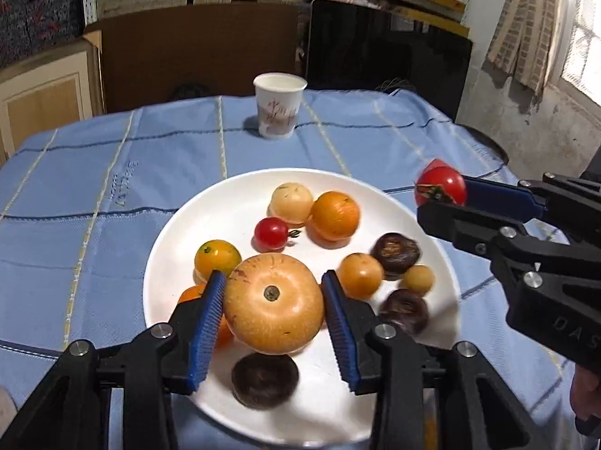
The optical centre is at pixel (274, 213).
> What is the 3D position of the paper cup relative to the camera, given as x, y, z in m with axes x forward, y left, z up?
(0.357, -0.010, 0.140)
